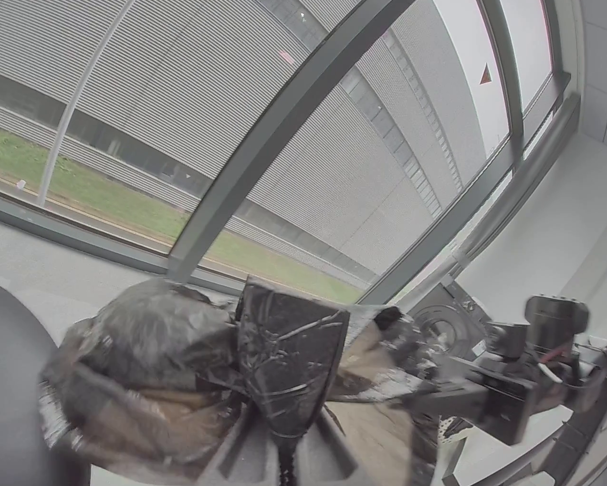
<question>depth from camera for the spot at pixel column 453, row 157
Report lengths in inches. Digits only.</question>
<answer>52.7</answer>
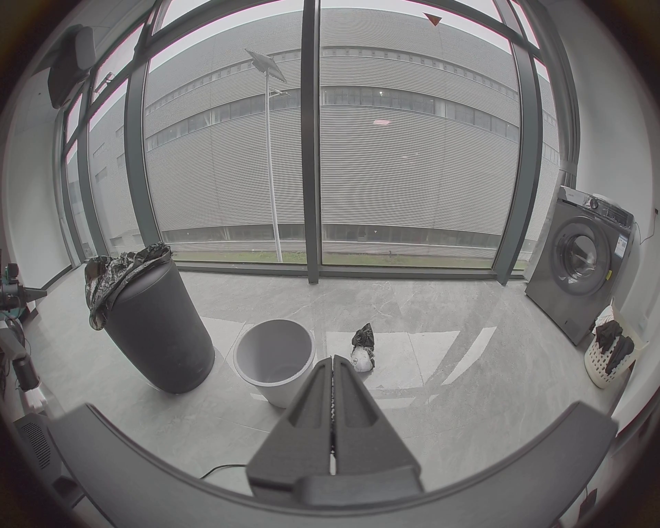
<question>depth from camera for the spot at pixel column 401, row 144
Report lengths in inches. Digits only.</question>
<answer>32.1</answer>
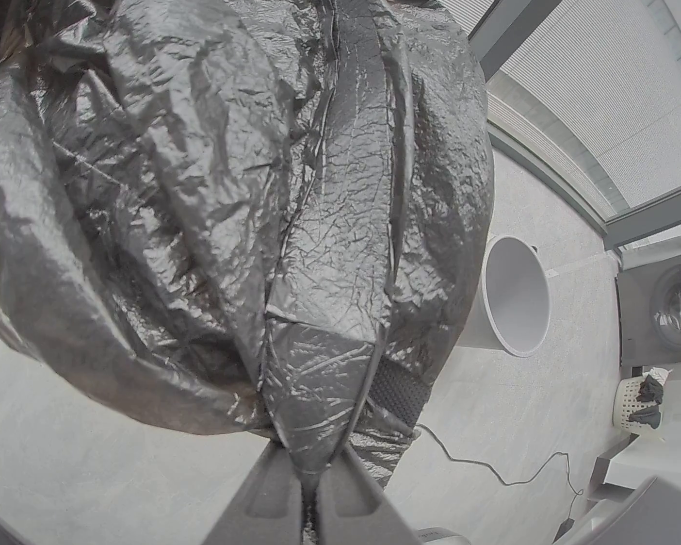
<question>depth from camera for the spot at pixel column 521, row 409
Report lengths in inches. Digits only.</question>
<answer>25.9</answer>
